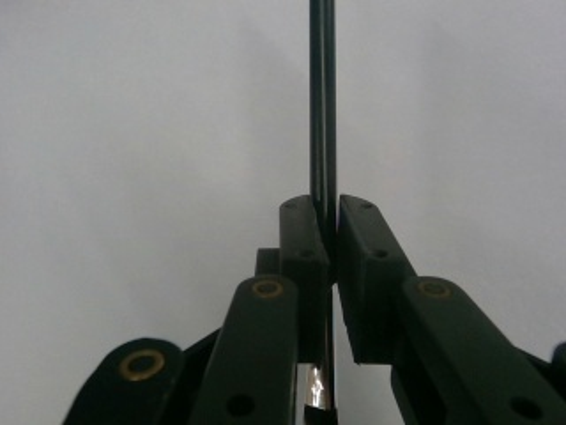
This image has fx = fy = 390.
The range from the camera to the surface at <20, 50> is 21 centimetres.
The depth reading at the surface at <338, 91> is 17 centimetres.
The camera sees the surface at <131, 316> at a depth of 17 centimetres.
